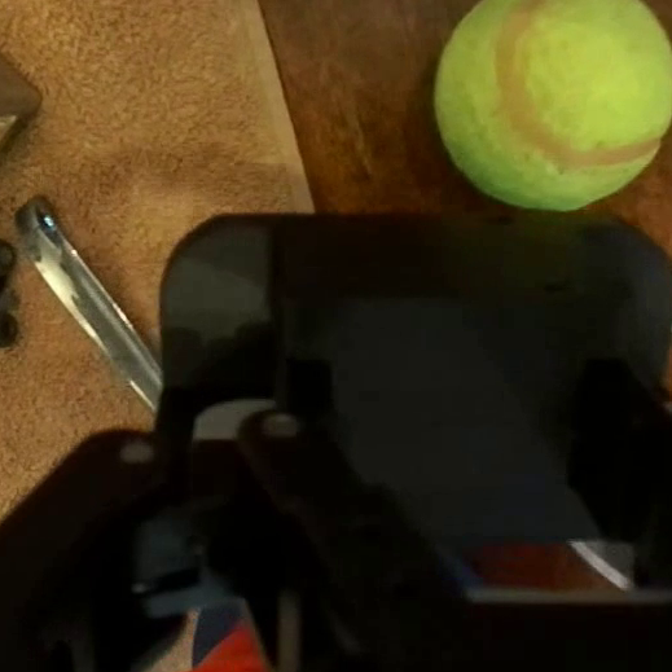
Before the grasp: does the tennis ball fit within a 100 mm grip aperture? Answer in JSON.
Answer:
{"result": true}
